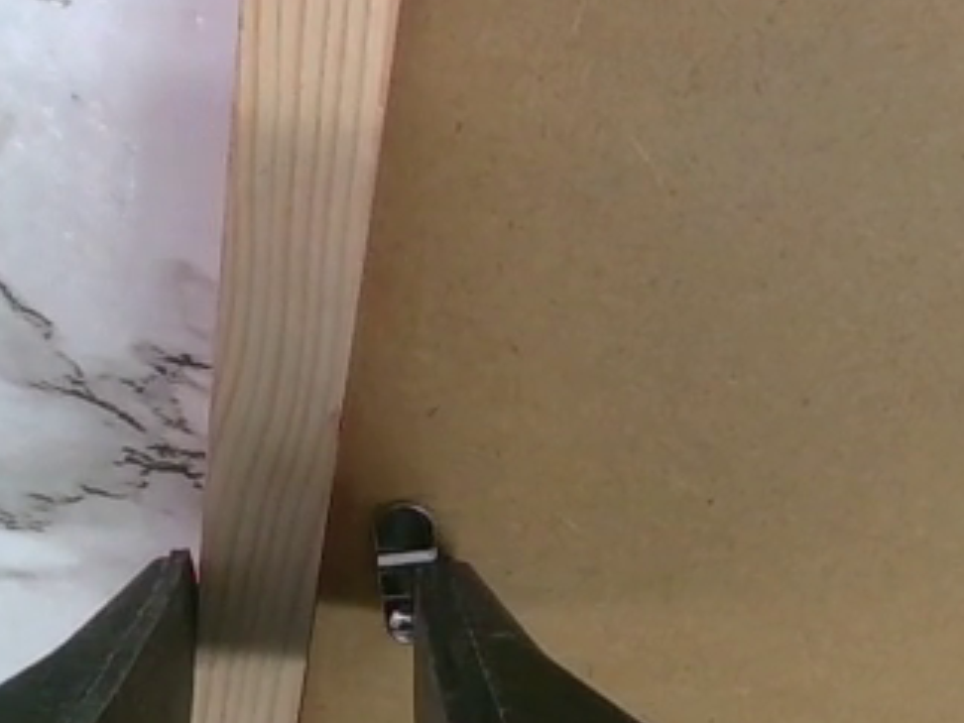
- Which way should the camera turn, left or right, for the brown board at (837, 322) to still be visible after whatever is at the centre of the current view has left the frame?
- right
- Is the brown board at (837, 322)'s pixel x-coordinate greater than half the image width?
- yes
